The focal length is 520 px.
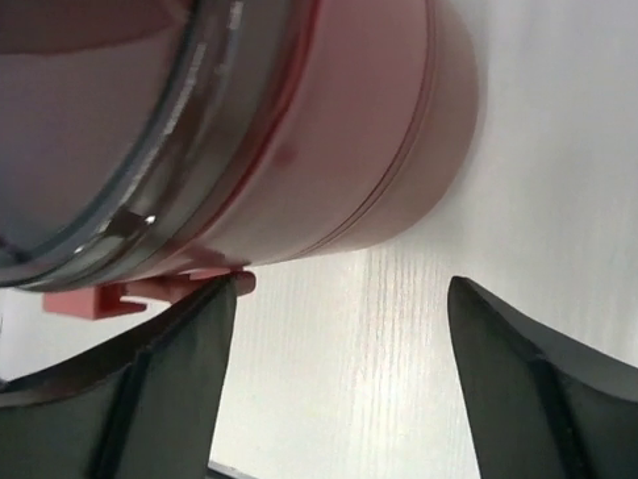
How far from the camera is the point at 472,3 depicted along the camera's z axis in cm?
23.6

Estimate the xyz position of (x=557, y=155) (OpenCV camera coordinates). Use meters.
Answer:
(0.105, -0.037, 0.220)

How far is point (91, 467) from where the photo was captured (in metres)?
0.069

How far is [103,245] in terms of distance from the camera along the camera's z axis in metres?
0.100

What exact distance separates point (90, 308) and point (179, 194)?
0.049 metres

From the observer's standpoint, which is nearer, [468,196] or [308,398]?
[468,196]

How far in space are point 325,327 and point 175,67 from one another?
20.9 cm

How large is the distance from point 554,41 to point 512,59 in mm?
19

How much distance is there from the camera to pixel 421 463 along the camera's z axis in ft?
0.836

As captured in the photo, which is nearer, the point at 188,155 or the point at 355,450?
the point at 188,155

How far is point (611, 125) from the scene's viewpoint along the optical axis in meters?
0.209

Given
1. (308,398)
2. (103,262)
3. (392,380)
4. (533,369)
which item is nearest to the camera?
(533,369)

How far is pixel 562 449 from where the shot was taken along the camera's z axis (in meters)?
0.072

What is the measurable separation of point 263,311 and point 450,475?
0.130 meters

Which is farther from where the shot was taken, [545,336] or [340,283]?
[340,283]

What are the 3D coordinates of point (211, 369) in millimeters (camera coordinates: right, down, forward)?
(-26, 31, 127)

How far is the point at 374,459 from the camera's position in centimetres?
26.7

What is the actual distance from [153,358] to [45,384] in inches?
0.69

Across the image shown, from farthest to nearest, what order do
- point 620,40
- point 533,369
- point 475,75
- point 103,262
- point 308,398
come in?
point 308,398
point 475,75
point 620,40
point 103,262
point 533,369

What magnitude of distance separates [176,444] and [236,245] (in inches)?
1.85

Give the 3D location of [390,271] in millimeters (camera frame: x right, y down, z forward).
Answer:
(36, 16, 260)

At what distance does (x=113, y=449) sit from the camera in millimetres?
76

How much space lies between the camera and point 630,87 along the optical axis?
20.5 centimetres
